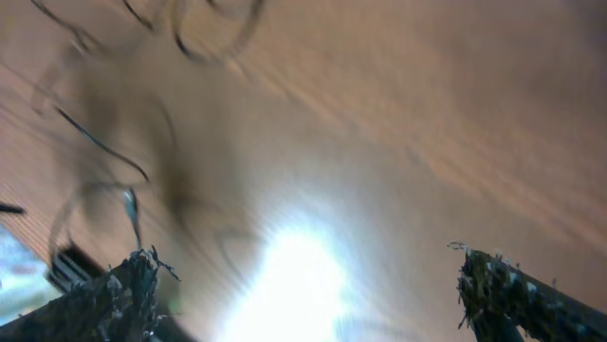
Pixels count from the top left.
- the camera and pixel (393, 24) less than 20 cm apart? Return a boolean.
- false
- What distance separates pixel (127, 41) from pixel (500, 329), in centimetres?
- ~59.2 cm
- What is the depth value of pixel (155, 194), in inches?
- ~18.7 in
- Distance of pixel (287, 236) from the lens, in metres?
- ~0.411 m
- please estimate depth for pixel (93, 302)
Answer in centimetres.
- ~6.9 cm
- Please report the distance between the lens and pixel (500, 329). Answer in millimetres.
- ~80 mm
